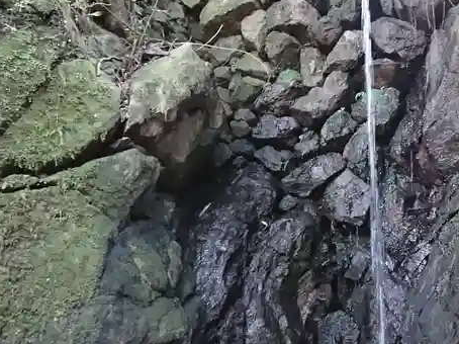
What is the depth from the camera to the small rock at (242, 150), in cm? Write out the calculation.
Opposite edges: (230, 147), (255, 147)
Real size across the view ≈ 32.1 cm
Size in pixels = 255 − 230 = 25 px
Focal length ≈ 580 px
Depth = focal length × real size / size in pixels = 580 × 32.1 / 25 = 744.7 cm
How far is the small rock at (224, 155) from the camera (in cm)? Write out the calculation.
Opposite edges: (220, 142), (220, 167)
Real size across the view ≈ 29.4 cm
Size in pixels = 167 − 142 = 25 px
Depth = focal length × real size / size in pixels = 580 × 29.4 / 25 = 682.1 cm
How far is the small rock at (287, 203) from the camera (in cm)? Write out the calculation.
Opposite edges: (278, 202), (298, 202)
Real size across the view ≈ 25.5 cm
Size in pixels = 298 − 278 = 20 px
Depth = focal length × real size / size in pixels = 580 × 25.5 / 20 = 739.5 cm
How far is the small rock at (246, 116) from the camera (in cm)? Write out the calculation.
Opposite edges: (234, 112), (256, 119)
Real size across the view ≈ 31.9 cm
Size in pixels = √((256 − 234)² + (119 − 112)²) = 23 px
Depth = focal length × real size / size in pixels = 580 × 31.9 / 23 = 804.4 cm
